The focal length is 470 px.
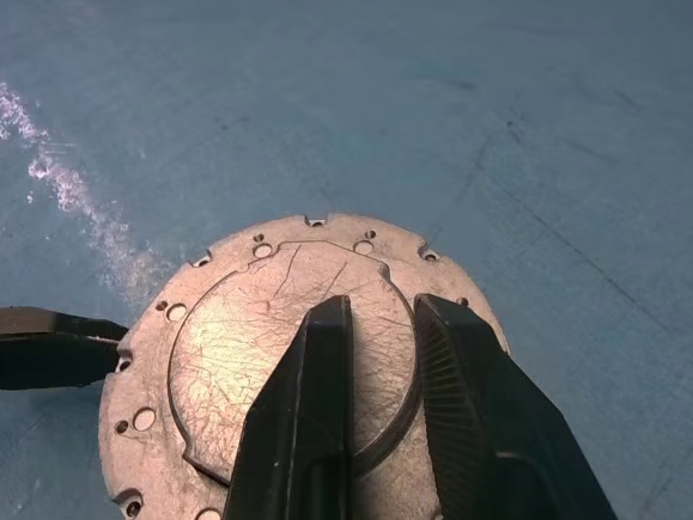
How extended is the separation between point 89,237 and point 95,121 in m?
0.085

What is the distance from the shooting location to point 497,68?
0.248 metres

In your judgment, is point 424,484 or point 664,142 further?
point 664,142

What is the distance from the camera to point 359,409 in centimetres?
9.0

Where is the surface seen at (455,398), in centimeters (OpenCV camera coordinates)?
(1.7, 2.2, 7.4)

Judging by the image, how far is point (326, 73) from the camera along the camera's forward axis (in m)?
0.259

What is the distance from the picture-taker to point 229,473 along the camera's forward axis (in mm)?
87

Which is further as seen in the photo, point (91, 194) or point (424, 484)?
point (91, 194)

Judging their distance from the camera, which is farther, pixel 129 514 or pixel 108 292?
pixel 108 292

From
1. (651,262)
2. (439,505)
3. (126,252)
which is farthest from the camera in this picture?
(126,252)

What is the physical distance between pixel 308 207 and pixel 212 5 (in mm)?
203

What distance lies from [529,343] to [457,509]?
101 mm

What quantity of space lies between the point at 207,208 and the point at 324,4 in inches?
7.03

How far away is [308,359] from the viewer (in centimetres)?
7.7

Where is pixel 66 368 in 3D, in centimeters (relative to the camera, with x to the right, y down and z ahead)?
(-8.5, 3.3, 13.9)

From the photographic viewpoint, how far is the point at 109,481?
95mm

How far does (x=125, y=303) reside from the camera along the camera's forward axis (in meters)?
0.183

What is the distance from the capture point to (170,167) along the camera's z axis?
0.739ft

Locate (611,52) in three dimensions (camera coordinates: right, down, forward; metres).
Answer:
(0.138, -0.109, 0.248)

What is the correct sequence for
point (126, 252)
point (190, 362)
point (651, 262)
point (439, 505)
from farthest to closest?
point (126, 252) > point (651, 262) > point (190, 362) > point (439, 505)

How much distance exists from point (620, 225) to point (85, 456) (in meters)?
0.210

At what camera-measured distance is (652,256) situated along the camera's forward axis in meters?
0.176

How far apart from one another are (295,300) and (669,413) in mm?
121
